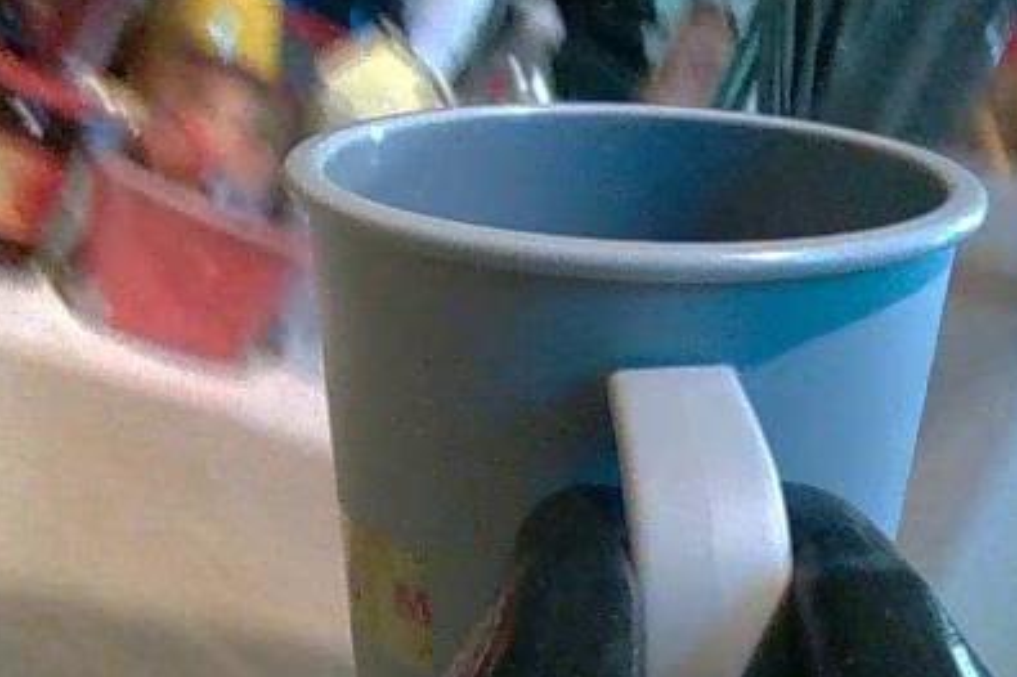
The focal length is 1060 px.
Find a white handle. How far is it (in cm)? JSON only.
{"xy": [696, 469], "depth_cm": 7.8}
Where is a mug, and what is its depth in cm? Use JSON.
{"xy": [675, 307], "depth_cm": 9.2}
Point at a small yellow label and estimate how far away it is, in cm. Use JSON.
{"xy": [382, 567], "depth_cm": 12.7}
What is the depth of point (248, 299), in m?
0.522
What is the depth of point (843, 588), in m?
0.071
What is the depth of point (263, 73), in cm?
54.1
